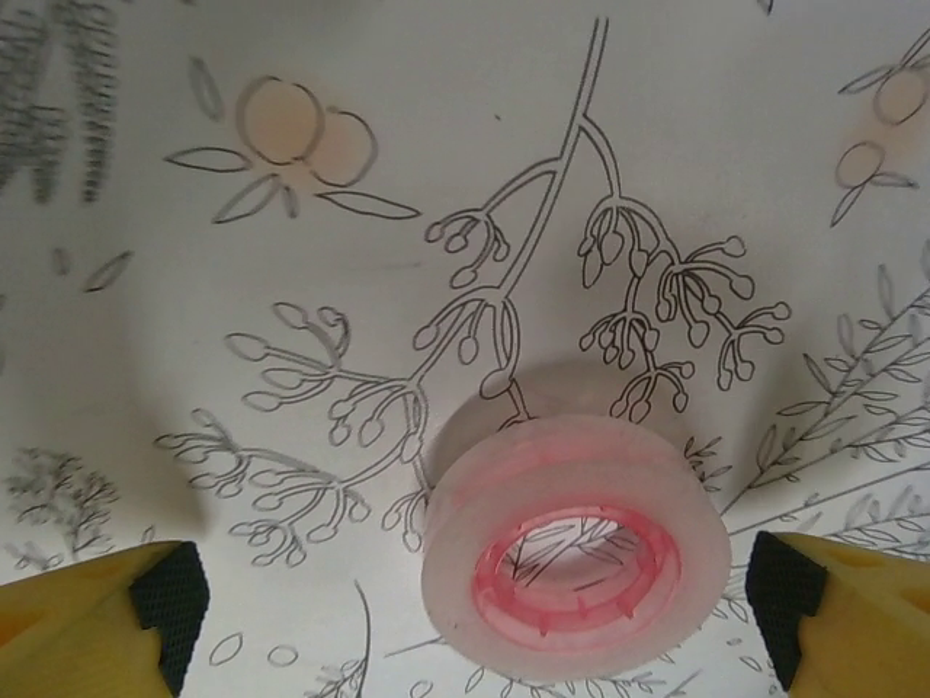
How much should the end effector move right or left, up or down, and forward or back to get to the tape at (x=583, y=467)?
Right 16 millimetres, up 21 millimetres and back 2 millimetres

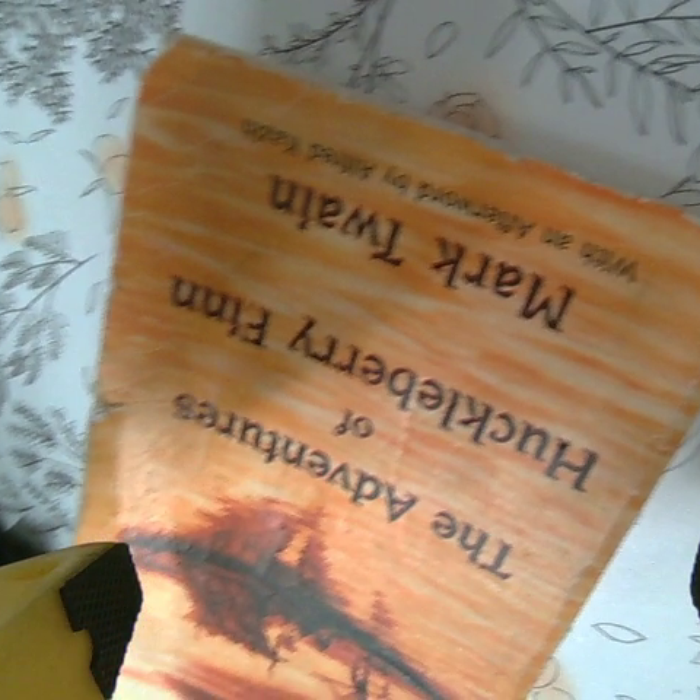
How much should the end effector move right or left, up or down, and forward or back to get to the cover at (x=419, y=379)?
Right 1 millimetre, up 25 millimetres and forward 19 millimetres

